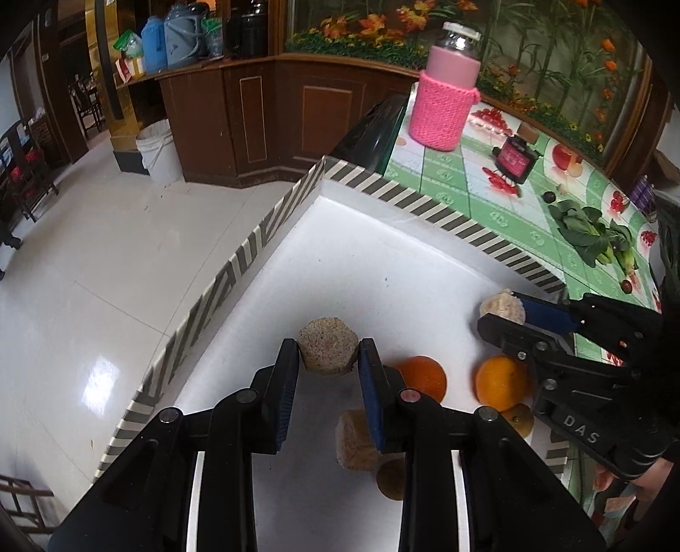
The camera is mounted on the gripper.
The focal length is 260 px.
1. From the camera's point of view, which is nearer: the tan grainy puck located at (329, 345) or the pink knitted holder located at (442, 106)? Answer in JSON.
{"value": "tan grainy puck"}
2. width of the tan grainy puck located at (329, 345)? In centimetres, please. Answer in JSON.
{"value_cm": 2.6}
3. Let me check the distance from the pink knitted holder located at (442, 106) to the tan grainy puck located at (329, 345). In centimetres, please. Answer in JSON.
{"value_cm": 31.5}
